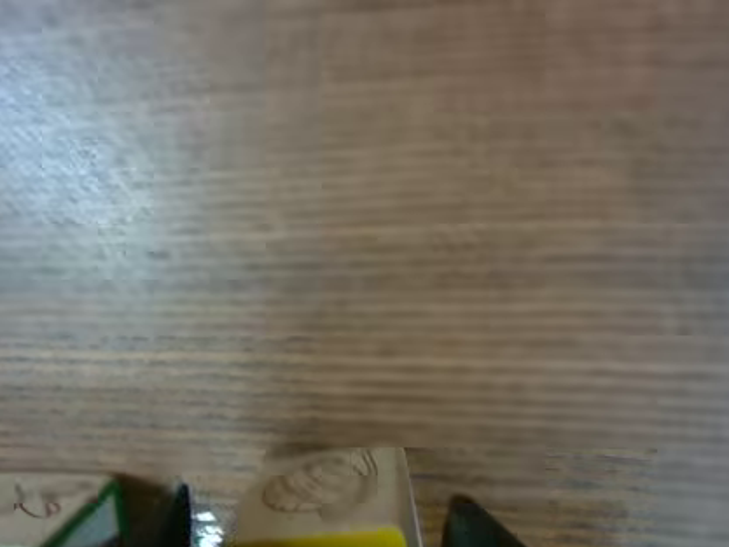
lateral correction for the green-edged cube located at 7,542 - left
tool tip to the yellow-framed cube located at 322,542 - 0.021 m
